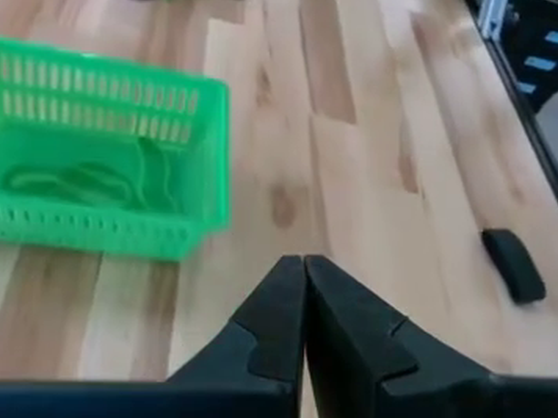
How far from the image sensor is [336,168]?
38.5 cm

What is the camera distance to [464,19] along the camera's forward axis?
0.603 metres

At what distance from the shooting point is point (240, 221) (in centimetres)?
32.8

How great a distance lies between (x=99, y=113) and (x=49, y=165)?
45 millimetres

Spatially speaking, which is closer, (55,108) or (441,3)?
(55,108)

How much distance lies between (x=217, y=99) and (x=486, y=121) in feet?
0.960

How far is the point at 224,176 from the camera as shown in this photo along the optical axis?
271mm

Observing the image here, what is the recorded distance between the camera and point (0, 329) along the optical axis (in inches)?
9.63

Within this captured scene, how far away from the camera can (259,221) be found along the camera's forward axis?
1.090 feet

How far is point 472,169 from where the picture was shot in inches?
17.11

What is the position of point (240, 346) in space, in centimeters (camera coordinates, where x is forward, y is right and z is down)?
(6.6, -0.5, 1.8)

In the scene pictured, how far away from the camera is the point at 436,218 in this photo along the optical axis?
0.385 m

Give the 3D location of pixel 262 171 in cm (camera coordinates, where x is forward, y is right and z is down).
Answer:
(36.0, -1.2, -2.7)

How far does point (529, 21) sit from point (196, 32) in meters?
0.486

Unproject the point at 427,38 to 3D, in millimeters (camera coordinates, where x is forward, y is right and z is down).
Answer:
(546, 159, -184)

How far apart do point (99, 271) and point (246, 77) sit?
21.1cm

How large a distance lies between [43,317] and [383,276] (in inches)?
8.10

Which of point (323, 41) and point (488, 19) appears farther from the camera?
point (488, 19)

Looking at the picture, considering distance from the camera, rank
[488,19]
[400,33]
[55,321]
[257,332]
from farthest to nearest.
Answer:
[488,19] > [400,33] > [55,321] > [257,332]

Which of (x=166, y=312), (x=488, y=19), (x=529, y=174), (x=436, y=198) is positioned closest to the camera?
(x=166, y=312)

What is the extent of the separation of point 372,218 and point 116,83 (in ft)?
0.639

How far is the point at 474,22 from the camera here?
60.5cm

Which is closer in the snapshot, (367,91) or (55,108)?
(55,108)
